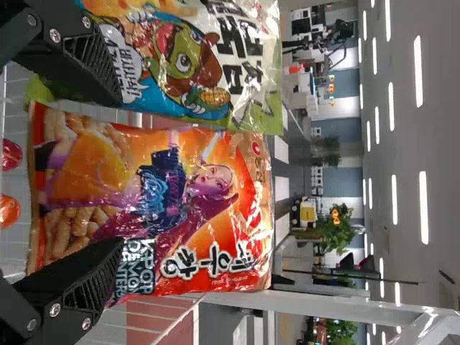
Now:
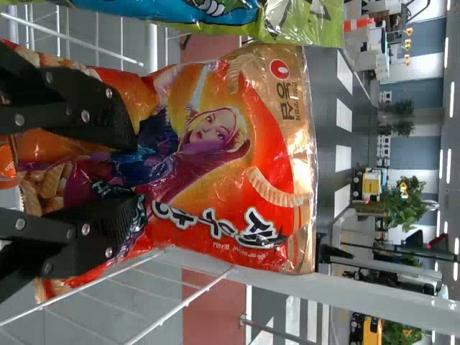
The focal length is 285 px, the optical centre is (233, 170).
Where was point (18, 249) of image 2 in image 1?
on the gripper
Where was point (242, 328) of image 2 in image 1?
out of view
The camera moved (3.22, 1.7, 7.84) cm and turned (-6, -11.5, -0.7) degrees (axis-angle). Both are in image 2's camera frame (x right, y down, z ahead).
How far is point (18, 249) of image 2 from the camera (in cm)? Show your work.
Match in image 1: it moves with the camera, so can't triangulate
Estimated depth ≈ 10.4 cm
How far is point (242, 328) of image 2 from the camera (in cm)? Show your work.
Match in image 1: out of view, so can't triangulate
Estimated depth ≈ 248.4 cm
